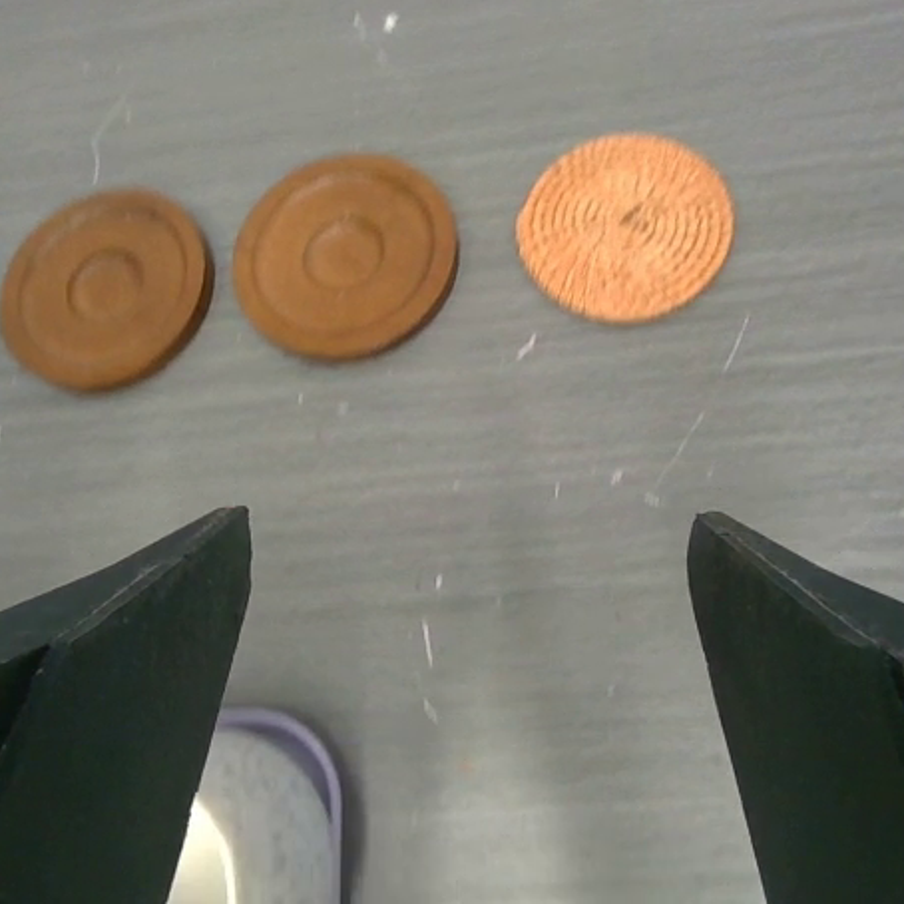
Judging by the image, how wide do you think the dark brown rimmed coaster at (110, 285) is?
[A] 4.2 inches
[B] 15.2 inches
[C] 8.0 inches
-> A
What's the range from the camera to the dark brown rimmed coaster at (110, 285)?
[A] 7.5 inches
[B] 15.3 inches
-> B
